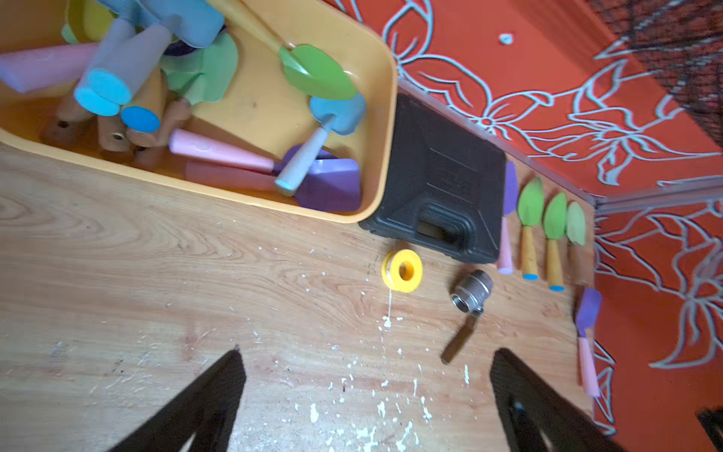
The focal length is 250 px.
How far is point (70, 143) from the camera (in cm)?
23.5
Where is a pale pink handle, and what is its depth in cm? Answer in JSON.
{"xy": [588, 372], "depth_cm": 53.8}
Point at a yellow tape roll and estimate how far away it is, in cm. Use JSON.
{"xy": [403, 262], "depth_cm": 39.1}
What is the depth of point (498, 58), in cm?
39.7
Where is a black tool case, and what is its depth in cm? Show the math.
Position in the image: (440, 208)
Opposite edges: (426, 246), (462, 127)
Apparent size = √((462 - 426)² + (246 - 127)²) = 124 px
Actual size ≈ 18.5 cm
Depth = focal length × actual size / apparent size = 250 × 18.5 / 124 = 37.3 cm
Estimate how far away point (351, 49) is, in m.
0.350
